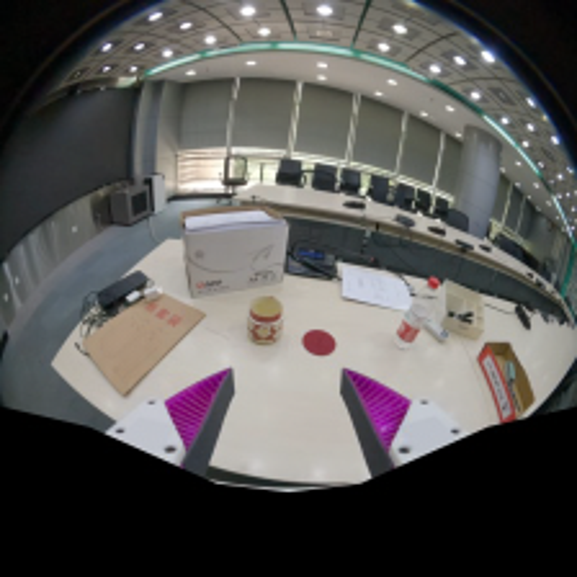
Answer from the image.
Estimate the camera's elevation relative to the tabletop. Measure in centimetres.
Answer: The camera is at 43.9 cm.
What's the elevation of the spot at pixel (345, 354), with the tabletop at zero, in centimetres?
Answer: It's 0.0 cm up.
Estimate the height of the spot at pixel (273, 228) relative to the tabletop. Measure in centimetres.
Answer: It's 21.1 cm up.
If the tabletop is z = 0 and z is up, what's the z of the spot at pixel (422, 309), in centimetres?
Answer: It's 15.0 cm up.
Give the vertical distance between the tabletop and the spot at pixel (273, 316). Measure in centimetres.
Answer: It's 9.1 cm up.
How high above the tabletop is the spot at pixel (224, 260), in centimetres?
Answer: It's 12.4 cm up.
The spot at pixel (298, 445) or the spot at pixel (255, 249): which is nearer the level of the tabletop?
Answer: It's the spot at pixel (298, 445).
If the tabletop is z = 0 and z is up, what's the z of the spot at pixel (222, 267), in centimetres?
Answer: It's 10.2 cm up.
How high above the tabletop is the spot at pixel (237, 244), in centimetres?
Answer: Its height is 17.1 cm.
